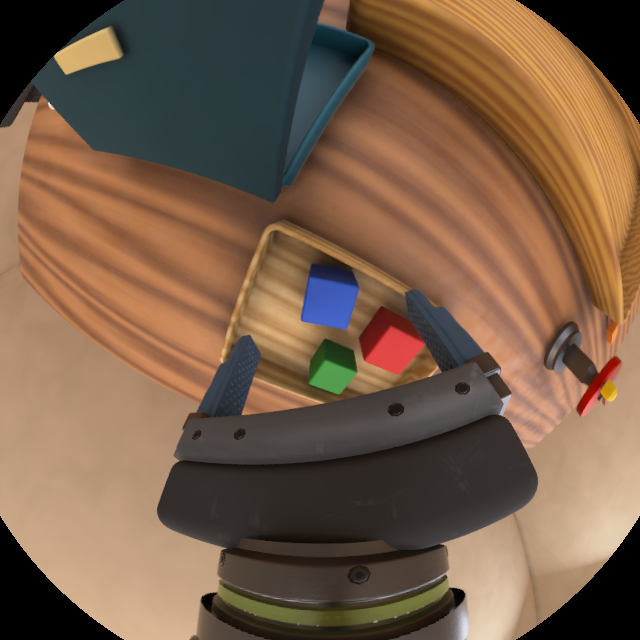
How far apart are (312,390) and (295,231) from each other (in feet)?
0.479

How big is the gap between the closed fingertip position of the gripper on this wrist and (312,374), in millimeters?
56

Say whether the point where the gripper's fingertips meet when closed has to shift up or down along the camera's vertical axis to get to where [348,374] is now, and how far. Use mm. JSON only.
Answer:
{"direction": "down", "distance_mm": 41}

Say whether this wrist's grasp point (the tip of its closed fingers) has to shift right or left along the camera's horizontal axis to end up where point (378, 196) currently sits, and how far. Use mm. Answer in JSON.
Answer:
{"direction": "right", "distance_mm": 38}

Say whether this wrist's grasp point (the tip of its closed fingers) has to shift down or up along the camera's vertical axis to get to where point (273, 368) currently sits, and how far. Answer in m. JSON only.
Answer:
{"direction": "down", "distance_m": 0.042}

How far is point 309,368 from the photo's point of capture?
205 mm

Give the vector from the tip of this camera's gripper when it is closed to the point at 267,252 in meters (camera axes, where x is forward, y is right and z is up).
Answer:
(0.008, -0.045, 0.055)

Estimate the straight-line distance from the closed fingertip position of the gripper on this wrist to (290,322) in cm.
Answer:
5.2

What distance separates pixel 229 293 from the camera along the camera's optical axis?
0.187 m

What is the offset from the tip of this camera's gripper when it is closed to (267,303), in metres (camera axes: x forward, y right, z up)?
(0.033, -0.050, 0.018)

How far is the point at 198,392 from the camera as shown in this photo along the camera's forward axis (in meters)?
0.256

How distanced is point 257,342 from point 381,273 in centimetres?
12.8

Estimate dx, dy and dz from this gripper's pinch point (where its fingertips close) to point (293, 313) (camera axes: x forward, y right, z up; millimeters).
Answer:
(37, -28, 9)

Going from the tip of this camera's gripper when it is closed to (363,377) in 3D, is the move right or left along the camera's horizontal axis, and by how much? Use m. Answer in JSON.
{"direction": "right", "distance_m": 0.040}

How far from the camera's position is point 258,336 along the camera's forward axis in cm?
20.4

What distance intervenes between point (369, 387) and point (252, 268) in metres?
0.174

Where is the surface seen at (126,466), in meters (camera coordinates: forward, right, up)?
(0.552, -0.810, -0.613)

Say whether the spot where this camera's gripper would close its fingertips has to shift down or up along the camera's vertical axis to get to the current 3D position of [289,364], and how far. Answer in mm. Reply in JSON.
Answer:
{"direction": "down", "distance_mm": 40}

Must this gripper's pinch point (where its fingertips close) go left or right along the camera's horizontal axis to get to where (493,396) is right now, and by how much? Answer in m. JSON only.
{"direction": "right", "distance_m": 0.042}

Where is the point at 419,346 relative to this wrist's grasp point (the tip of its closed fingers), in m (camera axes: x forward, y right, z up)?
(0.012, 0.073, -0.017)
